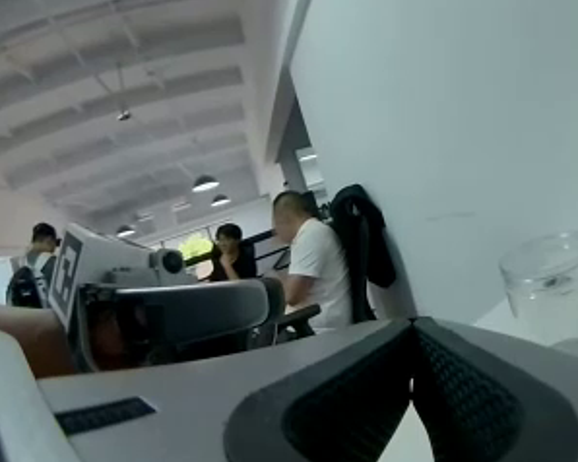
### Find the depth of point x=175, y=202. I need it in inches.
around 239.3 in

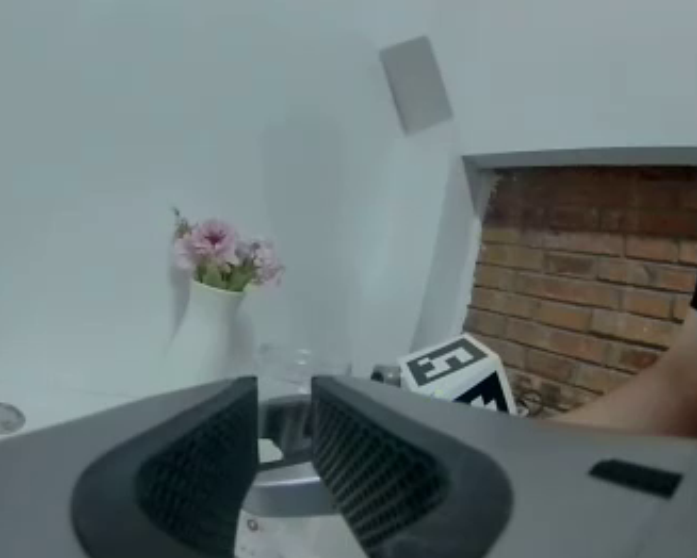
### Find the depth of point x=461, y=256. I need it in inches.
around 32.4 in

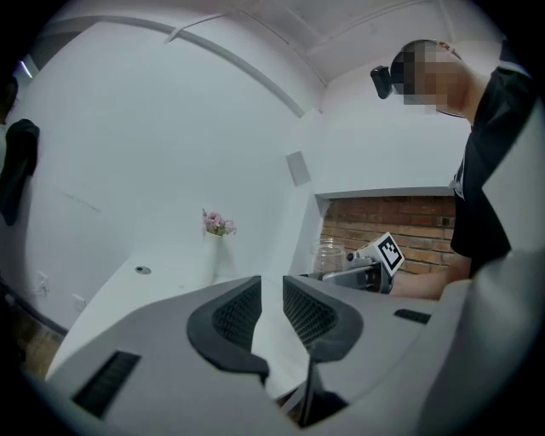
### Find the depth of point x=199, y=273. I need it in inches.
around 18.4 in

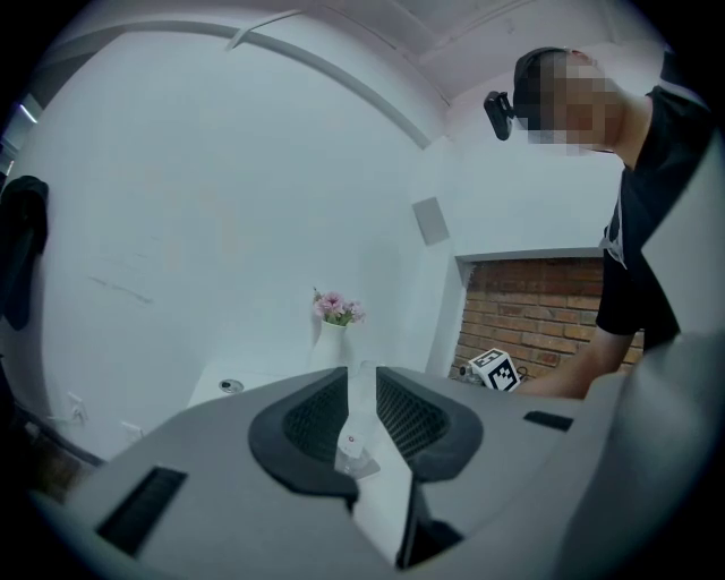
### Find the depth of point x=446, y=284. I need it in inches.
around 29.3 in

